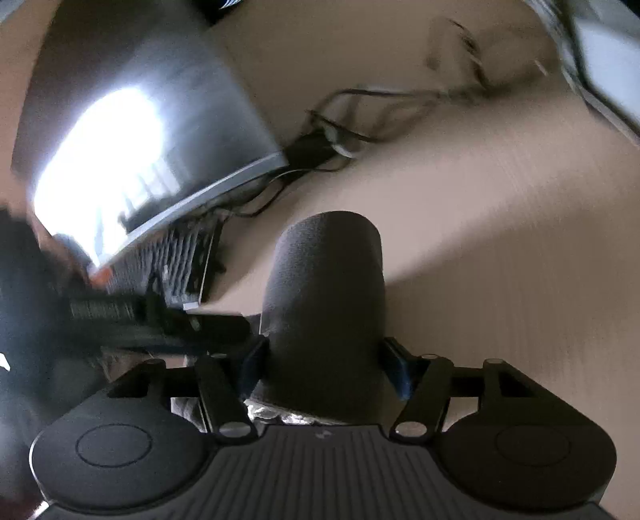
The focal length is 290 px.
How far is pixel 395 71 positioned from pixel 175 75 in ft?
0.949

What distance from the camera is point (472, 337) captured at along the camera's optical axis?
0.573ft

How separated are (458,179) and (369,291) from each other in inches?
7.88

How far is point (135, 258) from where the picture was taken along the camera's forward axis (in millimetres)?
501

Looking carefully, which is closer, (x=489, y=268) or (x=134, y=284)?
(x=489, y=268)

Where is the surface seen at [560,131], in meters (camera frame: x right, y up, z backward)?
(0.260, 0.152, -0.233)

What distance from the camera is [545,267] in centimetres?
17.1

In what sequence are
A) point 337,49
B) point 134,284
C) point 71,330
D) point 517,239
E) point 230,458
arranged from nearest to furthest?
point 230,458
point 71,330
point 517,239
point 337,49
point 134,284

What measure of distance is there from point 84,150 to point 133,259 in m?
0.246

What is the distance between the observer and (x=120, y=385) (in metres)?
0.068

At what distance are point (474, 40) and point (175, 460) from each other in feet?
1.534

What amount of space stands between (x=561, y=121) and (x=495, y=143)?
0.338ft

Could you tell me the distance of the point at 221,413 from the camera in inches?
2.49

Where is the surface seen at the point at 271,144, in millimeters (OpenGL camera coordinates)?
(-51, 116, -264)

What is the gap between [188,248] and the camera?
0.393 meters

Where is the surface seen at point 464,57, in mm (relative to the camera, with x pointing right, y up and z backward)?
(186, 285, -302)

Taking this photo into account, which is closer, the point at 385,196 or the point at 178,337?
the point at 178,337

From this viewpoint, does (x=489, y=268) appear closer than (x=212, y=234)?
Yes

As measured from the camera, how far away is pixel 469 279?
0.202 m

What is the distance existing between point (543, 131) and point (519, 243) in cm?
17.6

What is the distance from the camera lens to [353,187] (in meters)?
0.361

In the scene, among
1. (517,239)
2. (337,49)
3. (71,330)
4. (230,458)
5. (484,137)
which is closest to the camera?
(230,458)

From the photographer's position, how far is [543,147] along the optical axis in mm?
235
